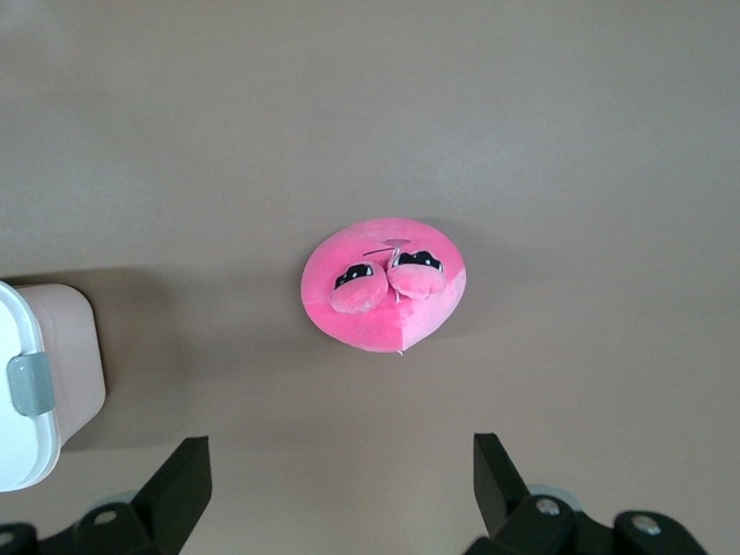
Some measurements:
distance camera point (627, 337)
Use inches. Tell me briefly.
The depth of point (627, 337) is 23.5 inches.

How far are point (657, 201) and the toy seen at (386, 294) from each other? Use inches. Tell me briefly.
Going straight from point (657, 201) to the toy seen at (386, 294) covers 15.4 inches.

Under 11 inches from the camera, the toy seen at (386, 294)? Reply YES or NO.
NO

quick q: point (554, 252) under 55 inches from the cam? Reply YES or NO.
YES

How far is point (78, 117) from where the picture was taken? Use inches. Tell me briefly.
The distance between the lens and point (78, 117) is 22.6 inches.

